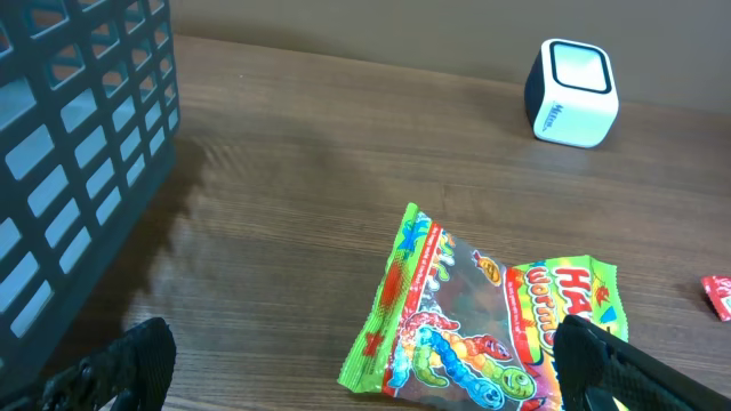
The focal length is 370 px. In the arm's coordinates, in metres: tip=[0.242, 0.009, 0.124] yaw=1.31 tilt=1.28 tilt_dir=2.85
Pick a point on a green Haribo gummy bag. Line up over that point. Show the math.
Green Haribo gummy bag: pixel (491, 314)
Going straight down, the gripper lands: below the image
Offset right in the image ≈ 0.097 m
Offset up in the image ≈ 0.084 m
Image right, in the arm's axes = (cos(yaw), sin(yaw)) = (cos(1.31), sin(1.31)) = (0.258, 0.966)
Image up, in the arm's axes = (-sin(yaw), cos(yaw)) = (-0.966, 0.258)
Move = offset right × image right + offset up × image up = 0.097 × (0.258, 0.966) + 0.084 × (-0.966, 0.258) = (-0.056, 0.115) m
New position = tip + move = (0.242, 0.009) + (-0.056, 0.115) = (0.186, 0.124) m
Distance to move = √((-0.056)² + 0.115²) = 0.128 m
Already lined up (within 0.02 m)? 0.128 ≥ 0.02, so no
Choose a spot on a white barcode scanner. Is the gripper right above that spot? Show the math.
White barcode scanner: pixel (571, 93)
Going straight down, the gripper lands: below the image
Offset right in the image ≈ 0.249 m
Offset up in the image ≈ 0.363 m
Image right, in the arm's axes = (cos(yaw), sin(yaw)) = (cos(1.31), sin(1.31)) = (0.258, 0.966)
Image up, in the arm's axes = (-sin(yaw), cos(yaw)) = (-0.966, 0.258)
Move = offset right × image right + offset up × image up = 0.249 × (0.258, 0.966) + 0.363 × (-0.966, 0.258) = (-0.286, 0.334) m
New position = tip + move = (0.242, 0.009) + (-0.286, 0.334) = (-0.044, 0.343) m
Distance to move = √((-0.286)² + 0.334²) = 0.440 m
Lined up (within 0.02 m)? 0.440 ≥ 0.02, so no
